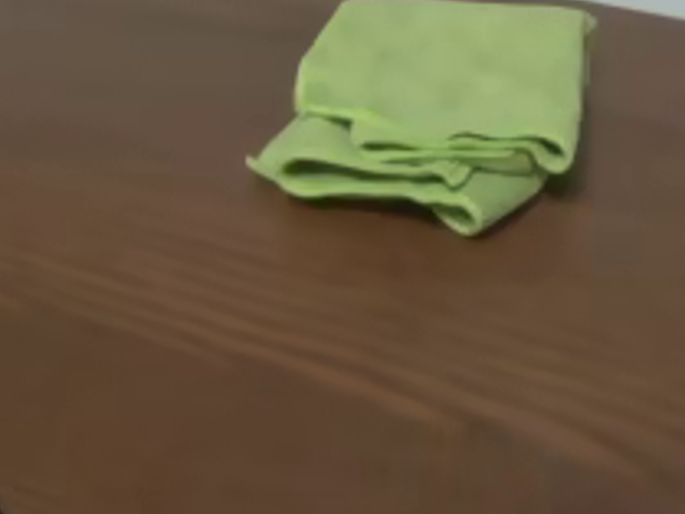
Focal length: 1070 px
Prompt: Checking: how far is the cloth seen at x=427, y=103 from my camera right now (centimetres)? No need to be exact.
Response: around 44 centimetres

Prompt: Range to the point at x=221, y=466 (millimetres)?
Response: around 332 millimetres

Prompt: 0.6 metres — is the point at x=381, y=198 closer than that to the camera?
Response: yes

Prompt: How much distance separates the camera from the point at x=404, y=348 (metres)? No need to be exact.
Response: around 0.37 metres

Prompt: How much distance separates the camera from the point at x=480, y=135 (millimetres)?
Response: around 422 millimetres

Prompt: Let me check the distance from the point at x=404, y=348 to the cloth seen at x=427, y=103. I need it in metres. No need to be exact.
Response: around 0.12 metres

